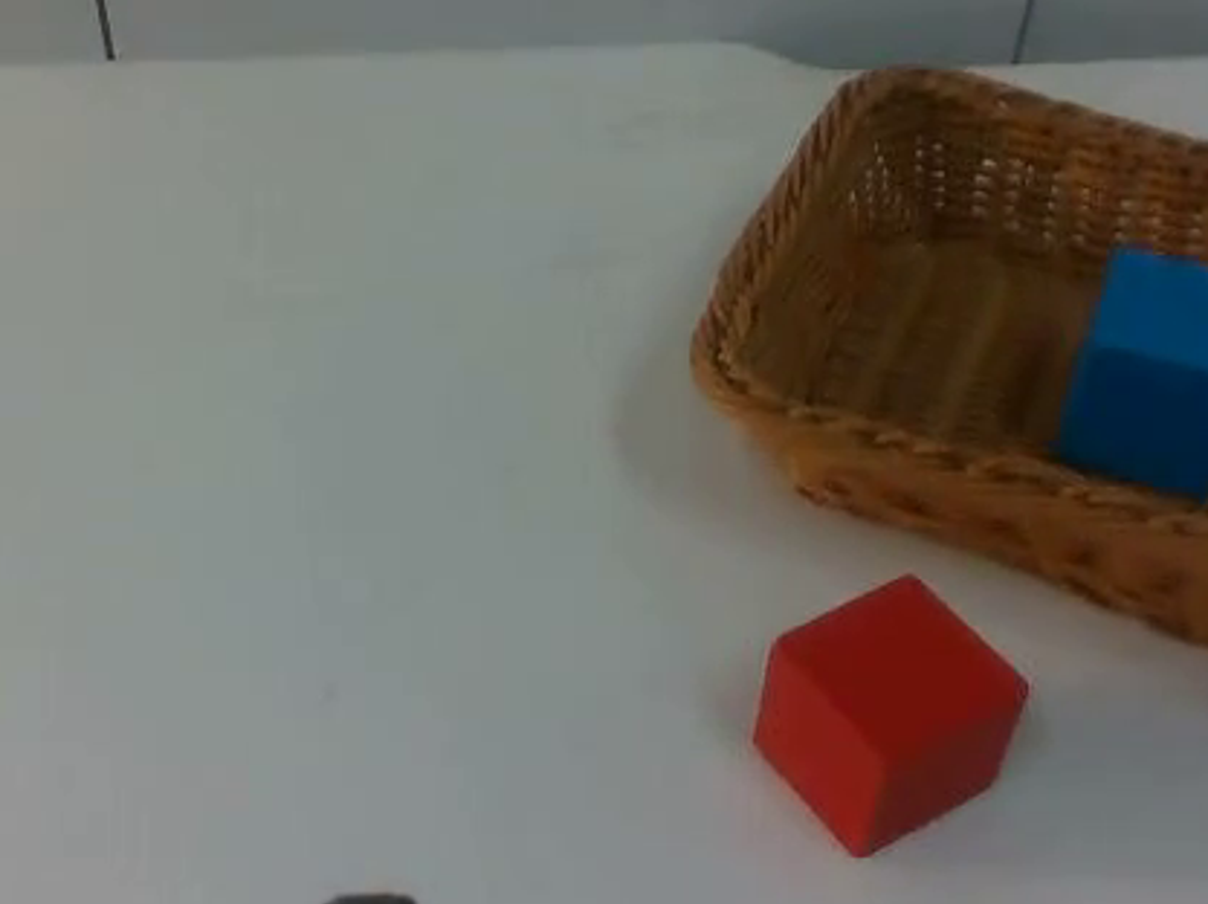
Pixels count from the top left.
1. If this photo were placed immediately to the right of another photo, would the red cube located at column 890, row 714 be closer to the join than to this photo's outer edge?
no
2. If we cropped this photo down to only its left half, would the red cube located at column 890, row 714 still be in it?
no
